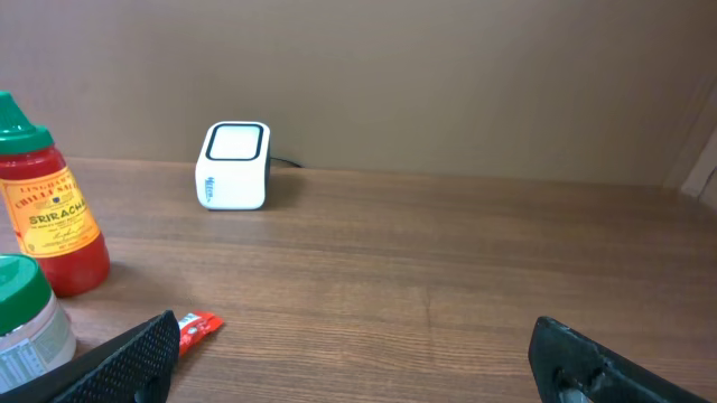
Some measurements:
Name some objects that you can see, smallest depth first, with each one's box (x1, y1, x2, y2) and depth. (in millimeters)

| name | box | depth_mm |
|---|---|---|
| jar with green lid | [0, 254, 76, 393] | 242 |
| red packet | [178, 311, 224, 357] | 302 |
| red sriracha bottle | [0, 92, 110, 297] | 304 |
| white cube device | [195, 121, 270, 210] | 473 |

